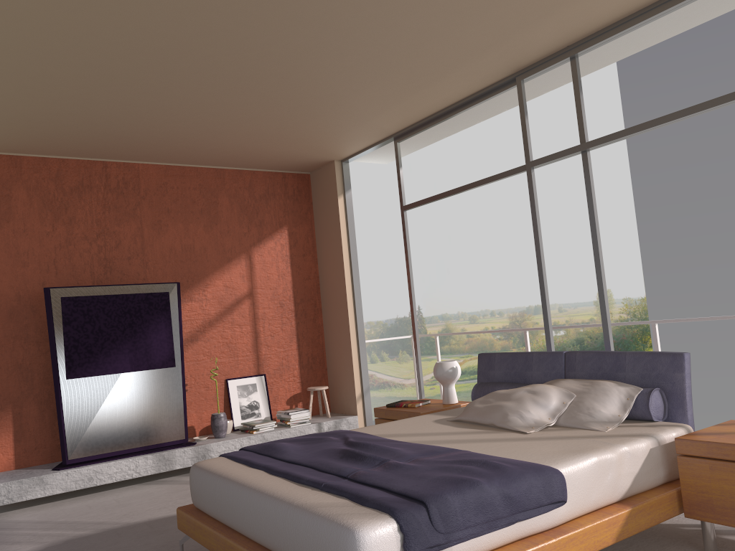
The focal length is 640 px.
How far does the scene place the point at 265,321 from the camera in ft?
23.6

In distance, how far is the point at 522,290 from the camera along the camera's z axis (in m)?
23.6

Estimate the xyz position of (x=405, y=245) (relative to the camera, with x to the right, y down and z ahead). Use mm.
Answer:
(382, -309, 6450)

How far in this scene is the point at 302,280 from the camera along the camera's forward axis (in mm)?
7504

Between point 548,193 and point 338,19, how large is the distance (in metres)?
21.0

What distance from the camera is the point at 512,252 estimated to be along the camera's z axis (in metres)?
23.7

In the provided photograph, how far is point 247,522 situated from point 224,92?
3.31 m

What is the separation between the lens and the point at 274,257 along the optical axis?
289 inches

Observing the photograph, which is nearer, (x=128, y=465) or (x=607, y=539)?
(x=607, y=539)

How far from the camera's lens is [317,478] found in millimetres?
2919

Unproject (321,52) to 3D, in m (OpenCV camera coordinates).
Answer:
(-0.32, -1.54, 4.39)

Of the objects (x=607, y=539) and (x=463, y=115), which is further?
(x=463, y=115)

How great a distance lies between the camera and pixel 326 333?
7542 mm

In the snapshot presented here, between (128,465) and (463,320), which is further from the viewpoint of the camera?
(463,320)

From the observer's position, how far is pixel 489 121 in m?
24.1

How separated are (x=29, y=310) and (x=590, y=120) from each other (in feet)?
72.5

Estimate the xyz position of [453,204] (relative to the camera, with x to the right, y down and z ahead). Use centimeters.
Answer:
(324, -270, 2405)

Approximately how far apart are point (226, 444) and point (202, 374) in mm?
887

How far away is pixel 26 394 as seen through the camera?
578cm

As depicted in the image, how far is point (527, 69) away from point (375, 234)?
19.3 meters

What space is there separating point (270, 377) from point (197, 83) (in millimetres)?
3520

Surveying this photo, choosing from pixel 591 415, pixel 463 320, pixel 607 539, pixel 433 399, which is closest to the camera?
pixel 607 539

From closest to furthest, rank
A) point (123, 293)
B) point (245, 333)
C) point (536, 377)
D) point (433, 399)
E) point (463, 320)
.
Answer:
point (536, 377)
point (433, 399)
point (123, 293)
point (245, 333)
point (463, 320)
